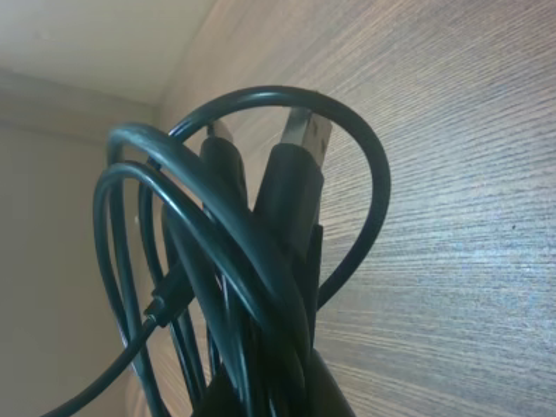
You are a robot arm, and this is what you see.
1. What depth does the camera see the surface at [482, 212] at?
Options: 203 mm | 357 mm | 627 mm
203 mm
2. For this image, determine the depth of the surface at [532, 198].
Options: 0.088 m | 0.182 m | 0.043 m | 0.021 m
0.182 m
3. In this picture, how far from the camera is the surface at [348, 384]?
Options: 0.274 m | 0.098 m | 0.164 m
0.274 m
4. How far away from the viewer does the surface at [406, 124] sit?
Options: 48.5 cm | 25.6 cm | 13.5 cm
25.6 cm
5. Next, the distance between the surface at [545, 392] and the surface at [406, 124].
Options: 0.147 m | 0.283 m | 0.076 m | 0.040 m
0.147 m
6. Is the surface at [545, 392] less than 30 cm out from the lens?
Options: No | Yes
Yes
